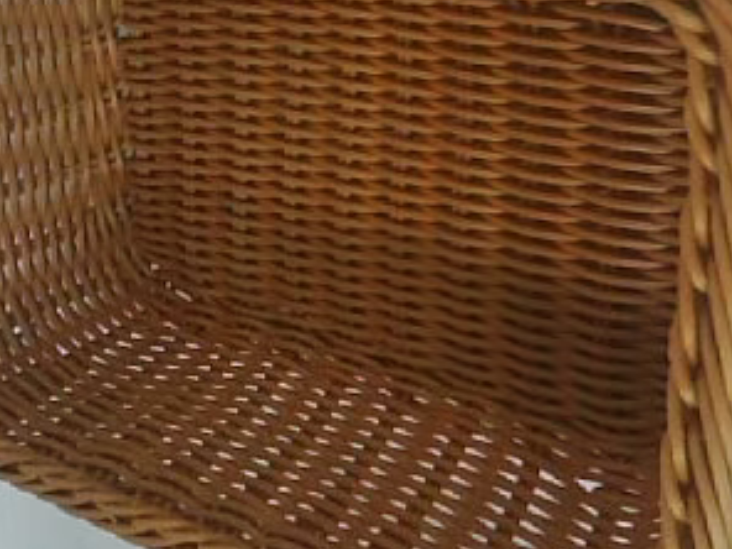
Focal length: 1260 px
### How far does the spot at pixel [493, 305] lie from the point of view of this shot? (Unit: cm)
34.3 cm

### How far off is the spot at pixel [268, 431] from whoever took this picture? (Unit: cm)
35.6 cm

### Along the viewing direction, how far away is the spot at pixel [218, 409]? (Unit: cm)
36.8 cm

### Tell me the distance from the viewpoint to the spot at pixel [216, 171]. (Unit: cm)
39.1 cm

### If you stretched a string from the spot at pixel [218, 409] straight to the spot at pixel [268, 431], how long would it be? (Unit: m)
0.020 m

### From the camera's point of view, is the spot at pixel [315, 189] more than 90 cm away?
No

